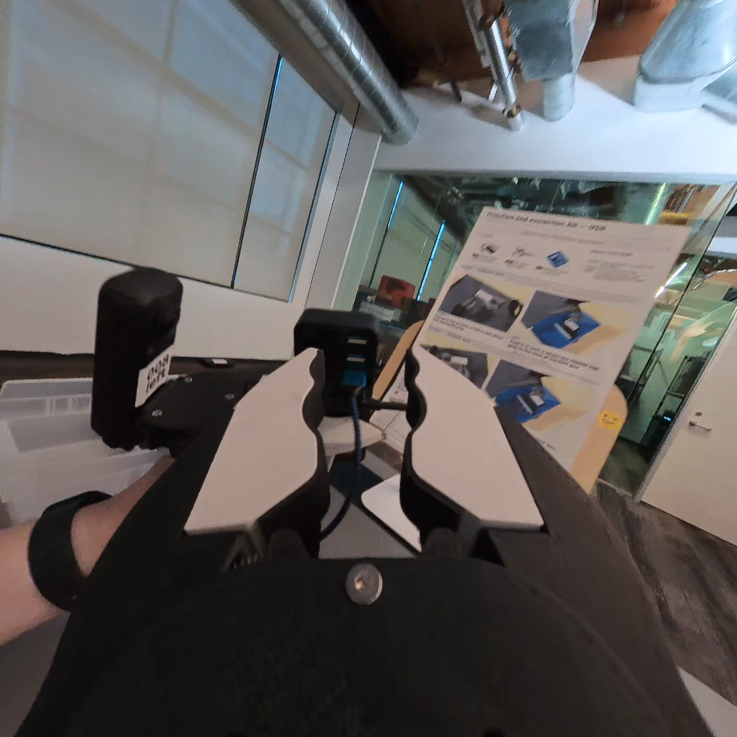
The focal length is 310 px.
Q1. What's the distance to point (69, 284) from the camera position (centimetres)? Round it.
A1. 210 centimeters.

Q2. Estimate how far point (156, 55) lies from point (69, 284) in the physical scene. I need it in centimetres. Round it.
A2. 165 centimeters.

Q3. In the actual world, point (487, 314) is how far from point (714, 488) (centimetres)? Round it.
A3. 394 centimeters.

Q4. I'd like the distance from the camera to point (156, 55). I need it in centimetres. Round it.
A4. 208 centimeters.

Q5. Is point (156, 380) nearer to the camera than point (344, 185), or the other way round?
A5. Point (156, 380).

Q6. Depth to point (714, 488), please. I need it in centimetres. Round it.
A6. 282 centimeters.

